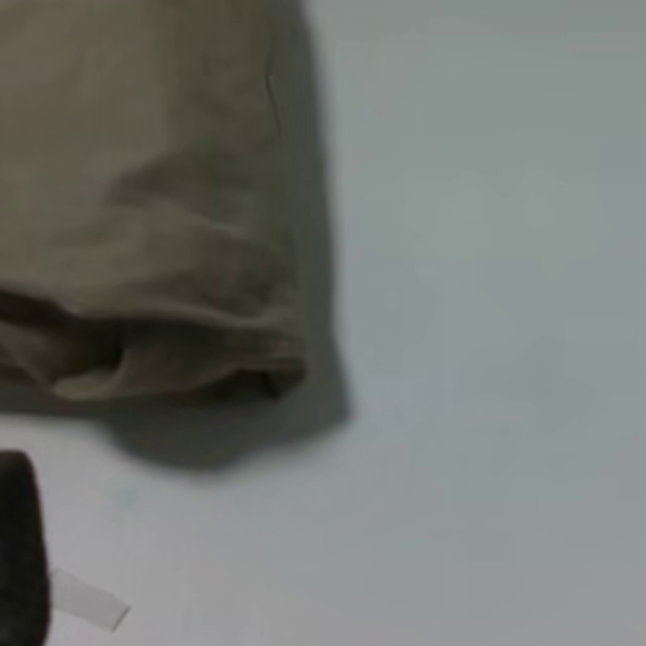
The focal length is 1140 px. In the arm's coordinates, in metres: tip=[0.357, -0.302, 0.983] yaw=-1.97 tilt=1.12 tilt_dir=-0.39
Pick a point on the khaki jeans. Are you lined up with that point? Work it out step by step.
Khaki jeans: at (44, 131)
Where the gripper would land, going straight down: below the image
Gap right in the image ~ -0.140 m
Gap up in the image ~ 0.226 m
Image right, in the arm's axes = (cos(yaw), sin(yaw)) = (cos(-1.97), sin(-1.97)) = (-0.389, -0.921)
Image up, in the arm's axes = (-sin(yaw), cos(yaw)) = (0.921, -0.389)
Move = gap right * image right + gap up * image up = -0.140 * (-0.389, -0.921) + 0.226 * (0.921, -0.389) = (0.263, 0.041) m
New position = tip + move = (0.357, -0.302) + (0.263, 0.041) = (0.620, -0.261) m
Length of the move = sqrt(0.263**2 + 0.041**2) = 0.266 m
Lined up (within 0.02 m)? 0.266 >= 0.02, so no
